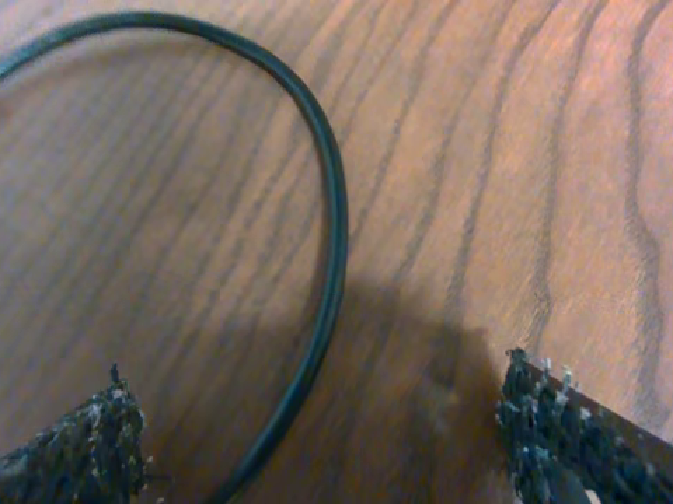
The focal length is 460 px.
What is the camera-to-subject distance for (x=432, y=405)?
0.322 ft

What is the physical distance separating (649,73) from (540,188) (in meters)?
0.048

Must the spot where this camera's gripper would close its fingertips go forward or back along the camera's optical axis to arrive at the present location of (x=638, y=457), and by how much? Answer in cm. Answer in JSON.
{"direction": "back", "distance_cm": 3.3}

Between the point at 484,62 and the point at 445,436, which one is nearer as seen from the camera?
the point at 445,436

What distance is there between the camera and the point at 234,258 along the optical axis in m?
0.109

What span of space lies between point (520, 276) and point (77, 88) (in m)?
0.129

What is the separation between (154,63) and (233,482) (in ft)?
0.371

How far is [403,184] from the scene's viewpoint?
0.379 ft

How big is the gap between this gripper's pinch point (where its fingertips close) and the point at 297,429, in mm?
4

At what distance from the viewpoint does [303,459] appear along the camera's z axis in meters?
0.095

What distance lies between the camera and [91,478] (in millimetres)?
72

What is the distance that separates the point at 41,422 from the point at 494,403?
99 mm

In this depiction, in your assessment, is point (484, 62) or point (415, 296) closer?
point (415, 296)

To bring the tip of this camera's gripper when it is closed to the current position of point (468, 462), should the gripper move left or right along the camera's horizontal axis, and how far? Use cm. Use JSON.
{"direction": "right", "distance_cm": 3.4}

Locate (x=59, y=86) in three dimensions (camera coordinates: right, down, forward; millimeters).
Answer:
(-80, -48, 126)

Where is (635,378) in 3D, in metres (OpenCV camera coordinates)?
(0.063, 0.027, 0.100)

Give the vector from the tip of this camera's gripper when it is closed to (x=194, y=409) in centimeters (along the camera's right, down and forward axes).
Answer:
(-2.4, 0.0, 0.3)

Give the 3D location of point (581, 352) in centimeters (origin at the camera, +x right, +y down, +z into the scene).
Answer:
(5.3, 2.2, 10.2)

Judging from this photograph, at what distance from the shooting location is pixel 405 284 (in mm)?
107

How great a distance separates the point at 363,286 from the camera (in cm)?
10.7

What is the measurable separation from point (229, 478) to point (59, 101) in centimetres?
11.1

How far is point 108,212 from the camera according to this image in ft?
0.369

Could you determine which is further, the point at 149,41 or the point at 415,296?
the point at 149,41

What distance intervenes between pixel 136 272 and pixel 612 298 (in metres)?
0.111

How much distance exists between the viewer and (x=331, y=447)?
0.096 meters
